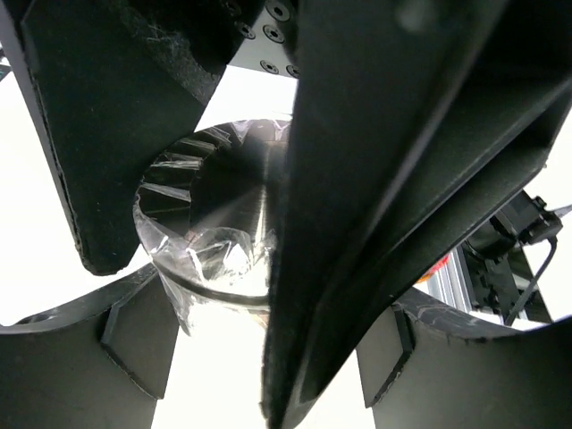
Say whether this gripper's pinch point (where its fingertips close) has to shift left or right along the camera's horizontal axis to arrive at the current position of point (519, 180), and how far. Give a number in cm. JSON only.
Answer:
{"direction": "right", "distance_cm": 5.2}

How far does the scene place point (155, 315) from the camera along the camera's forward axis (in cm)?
10.2

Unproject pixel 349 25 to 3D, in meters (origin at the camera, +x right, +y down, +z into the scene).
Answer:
(0.007, -0.018, 0.033)

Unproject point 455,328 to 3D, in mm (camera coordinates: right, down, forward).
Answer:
(34, 21, 66)

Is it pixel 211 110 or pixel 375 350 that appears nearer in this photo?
pixel 375 350

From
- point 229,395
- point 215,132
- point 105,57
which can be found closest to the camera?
point 105,57

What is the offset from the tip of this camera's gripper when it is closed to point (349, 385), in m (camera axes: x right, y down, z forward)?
(0.080, 0.160, 0.219)

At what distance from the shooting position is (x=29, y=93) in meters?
0.076

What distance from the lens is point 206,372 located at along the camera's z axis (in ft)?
1.154

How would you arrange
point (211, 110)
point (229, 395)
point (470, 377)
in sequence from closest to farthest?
point (470, 377) → point (229, 395) → point (211, 110)

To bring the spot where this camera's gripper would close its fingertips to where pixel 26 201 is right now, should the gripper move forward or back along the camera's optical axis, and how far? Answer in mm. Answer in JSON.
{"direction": "forward", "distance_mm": 280}

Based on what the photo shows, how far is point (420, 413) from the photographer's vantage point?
68 mm

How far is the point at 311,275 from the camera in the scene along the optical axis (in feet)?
0.153

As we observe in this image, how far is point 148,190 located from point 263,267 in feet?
0.127

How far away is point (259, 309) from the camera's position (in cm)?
7.8

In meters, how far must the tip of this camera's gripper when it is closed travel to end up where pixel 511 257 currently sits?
0.492

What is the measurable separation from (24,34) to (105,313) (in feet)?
0.197

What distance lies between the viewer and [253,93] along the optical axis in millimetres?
654

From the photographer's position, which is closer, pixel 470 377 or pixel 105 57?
pixel 470 377

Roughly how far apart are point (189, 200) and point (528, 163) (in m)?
0.076

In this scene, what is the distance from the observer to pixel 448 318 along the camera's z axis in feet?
0.247

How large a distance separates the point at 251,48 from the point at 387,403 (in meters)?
0.102

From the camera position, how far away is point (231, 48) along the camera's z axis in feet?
0.357

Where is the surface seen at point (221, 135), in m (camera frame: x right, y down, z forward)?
(-0.018, -0.026, 0.109)

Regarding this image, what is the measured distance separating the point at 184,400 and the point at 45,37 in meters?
0.341

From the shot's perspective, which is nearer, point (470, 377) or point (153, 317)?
point (470, 377)
